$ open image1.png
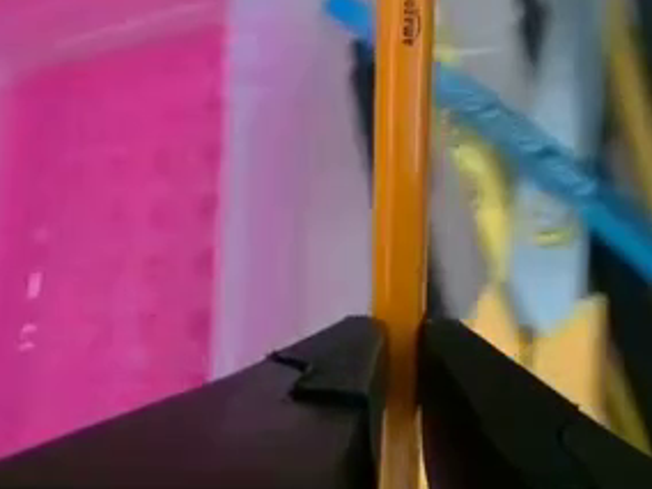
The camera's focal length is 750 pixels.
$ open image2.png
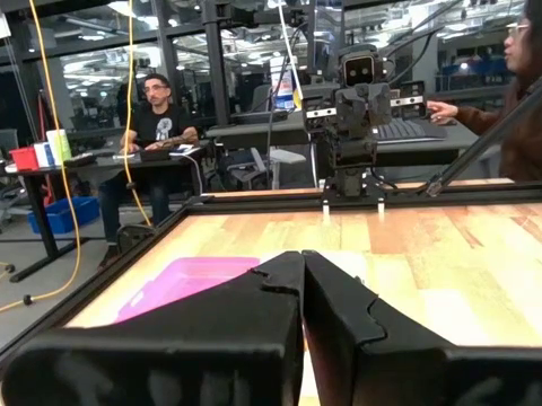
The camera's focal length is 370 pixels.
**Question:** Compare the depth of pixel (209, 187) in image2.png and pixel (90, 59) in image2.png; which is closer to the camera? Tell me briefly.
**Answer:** Pixel (209, 187) in image2.png is closer.

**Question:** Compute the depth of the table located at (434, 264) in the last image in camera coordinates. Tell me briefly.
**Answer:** 501 millimeters or so.

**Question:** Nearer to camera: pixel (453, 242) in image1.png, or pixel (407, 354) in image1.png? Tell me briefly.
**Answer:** It's pixel (407, 354) in image1.png.

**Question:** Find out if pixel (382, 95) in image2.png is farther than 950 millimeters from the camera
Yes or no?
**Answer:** No

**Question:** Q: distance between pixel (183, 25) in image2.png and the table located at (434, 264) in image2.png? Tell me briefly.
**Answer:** Best guess: 3366 millimeters.

